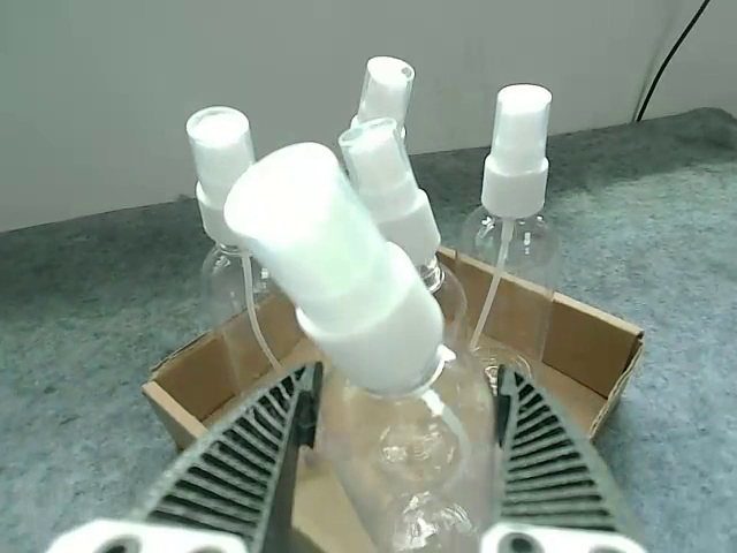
Seen from the camera, the bottle near column 393, row 448 lies at a depth of 108 mm.
From the lens, the spot at pixel column 655, row 315 is about 289 mm away.
From the look of it, the spot at pixel column 129, row 342 is 299 mm from the camera.
